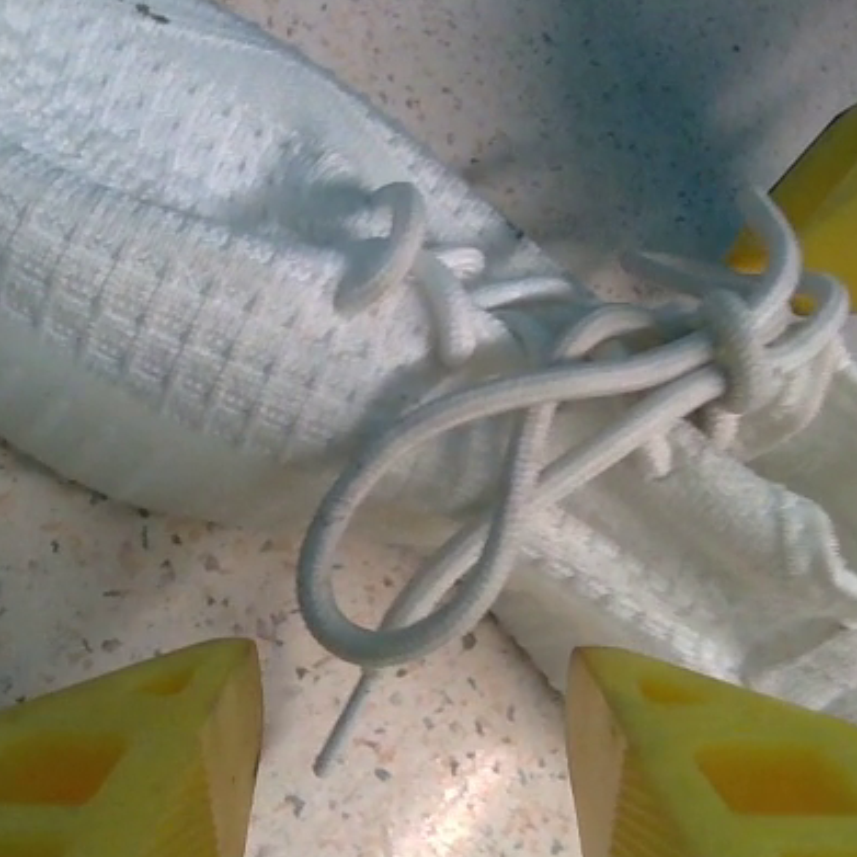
Operator: If a tool sweeps the knot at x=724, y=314 rightward in the camera image, does the knot get closer to the shoe?
Robot: no
Operator: If the knot gets towed away from the middle of the image, which side goes last, right or left?
Robot: left
Operator: Which side of the photo is the shoe not on, right or left?
Robot: right
